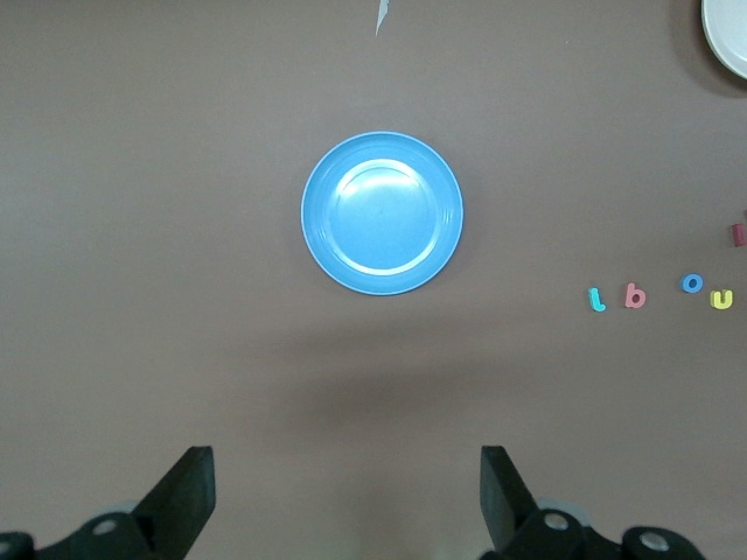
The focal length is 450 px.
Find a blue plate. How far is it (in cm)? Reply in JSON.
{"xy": [382, 212], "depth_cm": 56.6}
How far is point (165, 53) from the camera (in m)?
0.546
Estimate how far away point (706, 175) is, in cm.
56.0
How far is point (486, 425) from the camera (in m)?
0.610
